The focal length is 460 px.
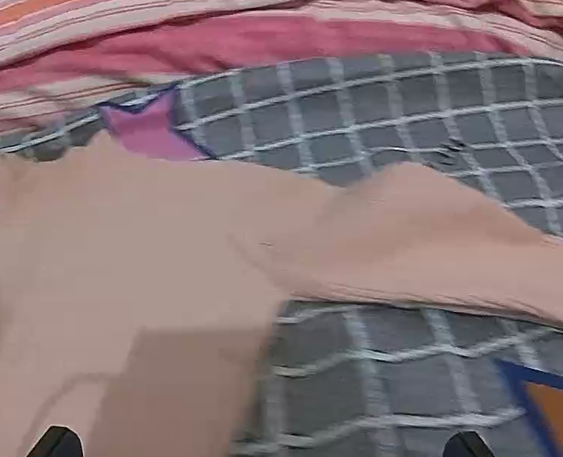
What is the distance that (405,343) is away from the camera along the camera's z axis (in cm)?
19.8

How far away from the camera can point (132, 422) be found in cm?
17.3

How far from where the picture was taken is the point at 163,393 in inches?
7.32

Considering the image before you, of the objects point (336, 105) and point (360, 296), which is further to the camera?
point (336, 105)

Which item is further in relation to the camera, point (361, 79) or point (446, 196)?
point (361, 79)

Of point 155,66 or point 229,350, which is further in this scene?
point 155,66

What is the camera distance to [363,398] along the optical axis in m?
0.170

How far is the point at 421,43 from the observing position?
1.239ft

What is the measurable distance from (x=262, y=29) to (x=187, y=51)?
0.226 ft

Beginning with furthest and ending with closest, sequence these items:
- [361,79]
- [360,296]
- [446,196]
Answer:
[361,79]
[446,196]
[360,296]

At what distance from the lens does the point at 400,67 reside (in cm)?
36.6

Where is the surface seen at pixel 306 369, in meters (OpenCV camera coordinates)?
(0.011, 0.060, 0.192)

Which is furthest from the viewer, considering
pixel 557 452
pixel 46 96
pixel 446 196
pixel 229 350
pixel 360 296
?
pixel 46 96

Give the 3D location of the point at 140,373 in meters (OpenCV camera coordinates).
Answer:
(-0.065, 0.065, 0.198)

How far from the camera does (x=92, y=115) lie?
1.296 feet

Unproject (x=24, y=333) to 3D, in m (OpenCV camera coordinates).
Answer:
(-0.149, 0.056, 0.232)

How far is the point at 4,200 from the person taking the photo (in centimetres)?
36.7

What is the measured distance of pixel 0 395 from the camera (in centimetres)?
19.2

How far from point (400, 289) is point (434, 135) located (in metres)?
0.187

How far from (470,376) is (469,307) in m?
0.043

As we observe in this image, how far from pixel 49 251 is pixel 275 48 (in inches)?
9.95

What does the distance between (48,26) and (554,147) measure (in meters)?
0.477

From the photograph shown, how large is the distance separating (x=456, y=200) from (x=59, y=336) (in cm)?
23.4
